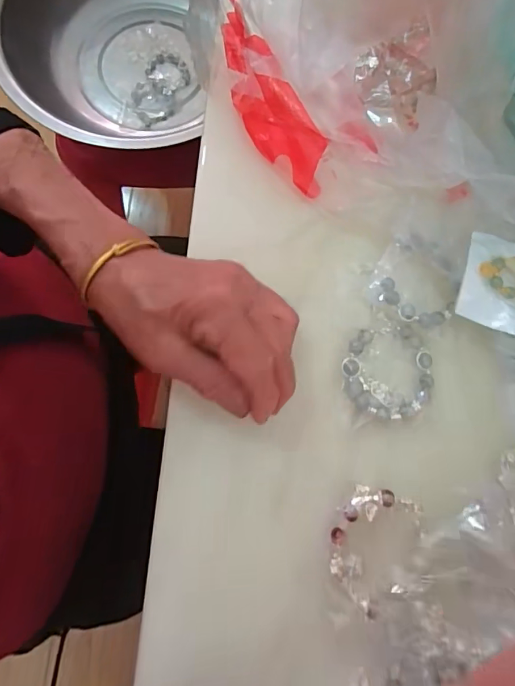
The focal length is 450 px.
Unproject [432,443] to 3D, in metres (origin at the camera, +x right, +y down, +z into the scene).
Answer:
(0.113, 0.057, 0.308)

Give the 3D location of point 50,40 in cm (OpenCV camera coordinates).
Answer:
(-28.1, -41.0, 54.6)

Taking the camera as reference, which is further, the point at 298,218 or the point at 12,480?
the point at 12,480

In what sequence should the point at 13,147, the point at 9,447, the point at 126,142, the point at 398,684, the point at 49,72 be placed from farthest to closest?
1. the point at 49,72
2. the point at 126,142
3. the point at 9,447
4. the point at 398,684
5. the point at 13,147

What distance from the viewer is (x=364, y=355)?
0.30m

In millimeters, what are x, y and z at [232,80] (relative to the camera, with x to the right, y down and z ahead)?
(-19, -193, 297)

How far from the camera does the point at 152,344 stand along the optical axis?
253 millimetres

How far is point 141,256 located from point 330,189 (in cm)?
14.0

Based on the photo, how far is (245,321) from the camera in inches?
9.57

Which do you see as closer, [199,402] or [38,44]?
[199,402]

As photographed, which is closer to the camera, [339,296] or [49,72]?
[339,296]

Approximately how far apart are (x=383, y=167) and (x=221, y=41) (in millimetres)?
145

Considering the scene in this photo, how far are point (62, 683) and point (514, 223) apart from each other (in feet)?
3.40

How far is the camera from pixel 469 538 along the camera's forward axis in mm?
287

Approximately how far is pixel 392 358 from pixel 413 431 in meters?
0.05

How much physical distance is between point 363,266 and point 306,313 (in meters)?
0.05

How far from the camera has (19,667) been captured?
1073 millimetres

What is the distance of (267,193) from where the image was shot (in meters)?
0.31

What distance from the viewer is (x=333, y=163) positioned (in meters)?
0.31

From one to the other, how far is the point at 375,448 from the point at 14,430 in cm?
23.8

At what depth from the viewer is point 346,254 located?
0.31 m

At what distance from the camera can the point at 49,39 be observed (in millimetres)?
545

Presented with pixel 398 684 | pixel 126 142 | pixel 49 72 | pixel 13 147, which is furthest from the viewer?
pixel 49 72
